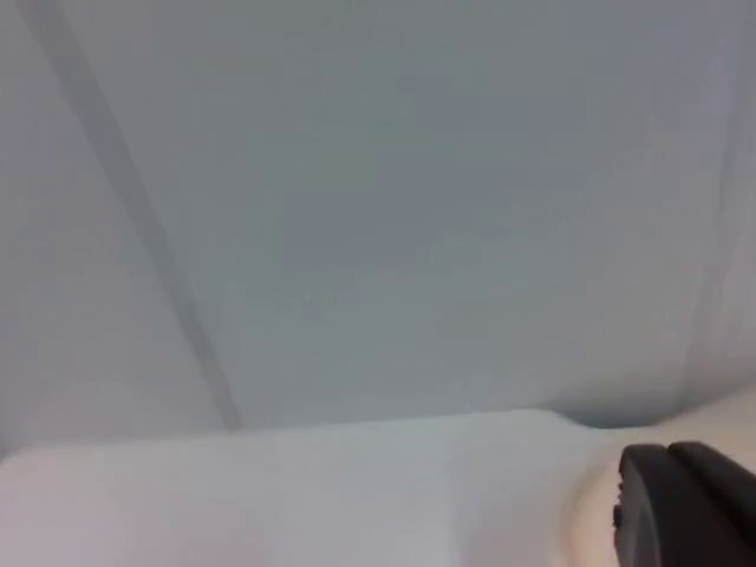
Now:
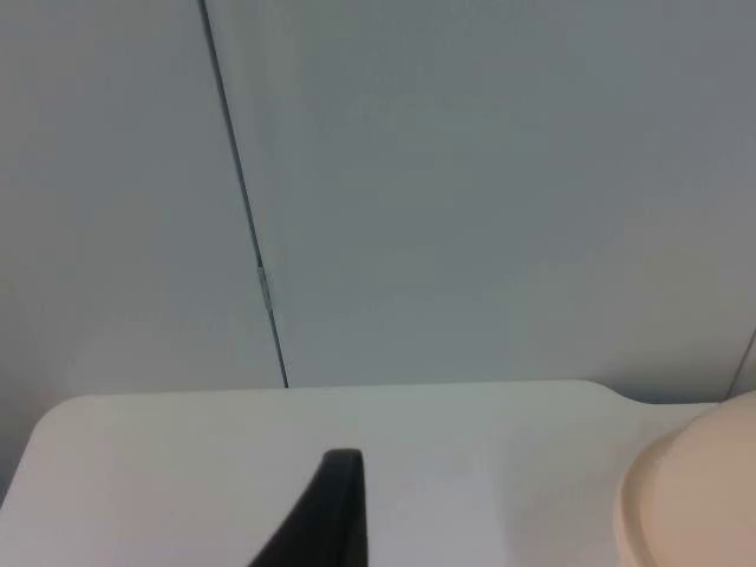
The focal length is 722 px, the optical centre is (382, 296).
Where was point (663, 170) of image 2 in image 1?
[558, 196]
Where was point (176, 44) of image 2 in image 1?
[50, 108]
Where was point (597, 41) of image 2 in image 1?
[471, 77]
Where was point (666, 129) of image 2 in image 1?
[555, 156]
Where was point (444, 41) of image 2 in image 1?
[321, 87]
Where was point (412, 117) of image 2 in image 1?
[302, 162]
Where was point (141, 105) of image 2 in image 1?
[23, 170]
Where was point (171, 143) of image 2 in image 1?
[60, 205]
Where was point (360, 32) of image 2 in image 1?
[235, 83]
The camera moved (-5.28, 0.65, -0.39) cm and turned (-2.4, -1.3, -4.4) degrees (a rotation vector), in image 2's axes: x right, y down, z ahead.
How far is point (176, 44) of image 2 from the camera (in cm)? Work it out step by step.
Match in image 1: (50, 108)
Lens distortion: small
Without the rotation = (50, 108) rotated by (2.4, 1.3, 4.4) degrees = (82, 53)
Disparity in x = 82 - 176 = -94 px
Pixels from centre = 82 - 382 = -300 px
Depth = (focal length × move right - pixels from centre × move ahead) / disparity = (722 × (-5.28) - (-300) × (-0.39)) / (-94) = (-3812.16 - 117) / (-94) = -3929.16 / (-94) = 41.8 cm
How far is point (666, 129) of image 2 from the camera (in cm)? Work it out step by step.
Match in image 1: (555, 156)
Lens distortion: small
Without the rotation = (555, 156) rotated by (2.4, 1.3, 4.4) degrees = (586, 138)
Disparity in x = 586 - 666 = -80 px
Pixels from centre = 586 - 382 = 204 px
Depth = (focal length × move right - pixels from centre × move ahead) / disparity = (722 × (-5.28) - 204 × (-0.39)) / (-80) = (-3812.16 - (-79.56)) / (-80) = -3732.6 / (-80) = 46.7 cm
